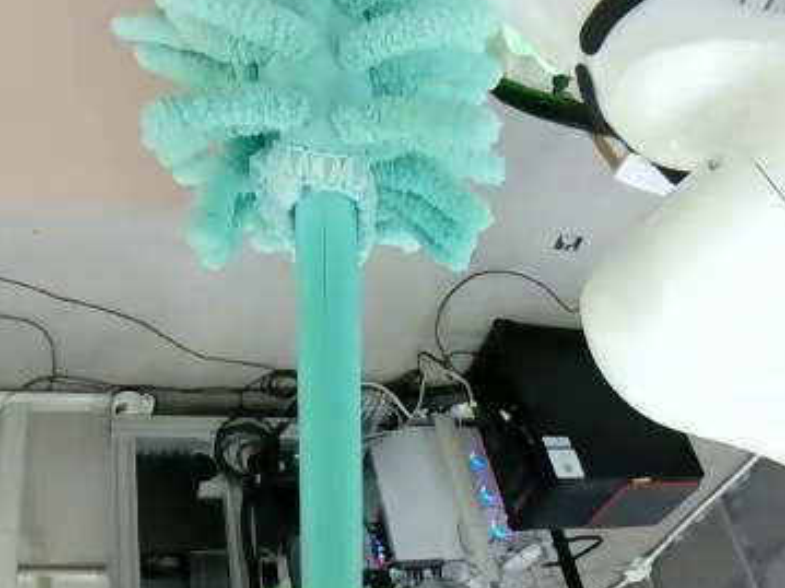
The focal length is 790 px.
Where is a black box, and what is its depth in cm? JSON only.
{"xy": [576, 438], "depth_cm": 179.2}
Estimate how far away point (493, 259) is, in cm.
179.4
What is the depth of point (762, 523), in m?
2.906
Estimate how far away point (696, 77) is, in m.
0.348
